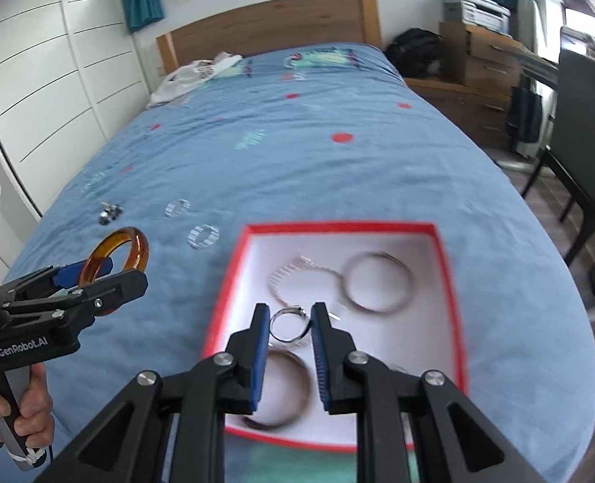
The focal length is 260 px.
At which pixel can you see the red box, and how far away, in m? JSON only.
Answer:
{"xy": [235, 273], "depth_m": 0.241}

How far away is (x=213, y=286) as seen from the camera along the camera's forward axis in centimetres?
26.6

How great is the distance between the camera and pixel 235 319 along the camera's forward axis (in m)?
0.237

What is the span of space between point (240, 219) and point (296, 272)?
11.7 cm

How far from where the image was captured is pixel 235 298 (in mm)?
242

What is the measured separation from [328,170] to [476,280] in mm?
268

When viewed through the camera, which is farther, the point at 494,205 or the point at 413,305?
the point at 494,205

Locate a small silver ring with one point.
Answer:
(289, 326)

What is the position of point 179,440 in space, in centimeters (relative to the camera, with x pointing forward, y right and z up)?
(3.9, -2.6, -4.4)

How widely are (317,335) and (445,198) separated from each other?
30.0 centimetres

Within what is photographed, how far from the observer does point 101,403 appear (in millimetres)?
180

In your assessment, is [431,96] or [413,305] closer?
[413,305]

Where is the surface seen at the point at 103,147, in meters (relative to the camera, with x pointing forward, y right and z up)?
(0.853, -0.878, 0.432)

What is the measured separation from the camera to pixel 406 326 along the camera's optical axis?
209 mm

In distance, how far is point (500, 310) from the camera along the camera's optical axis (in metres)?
0.188

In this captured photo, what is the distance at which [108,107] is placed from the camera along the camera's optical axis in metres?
1.181

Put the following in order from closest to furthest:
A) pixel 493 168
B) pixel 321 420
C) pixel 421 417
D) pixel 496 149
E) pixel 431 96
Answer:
pixel 421 417
pixel 321 420
pixel 493 168
pixel 431 96
pixel 496 149

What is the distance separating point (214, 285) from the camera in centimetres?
26.7

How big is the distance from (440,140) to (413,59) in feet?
3.776
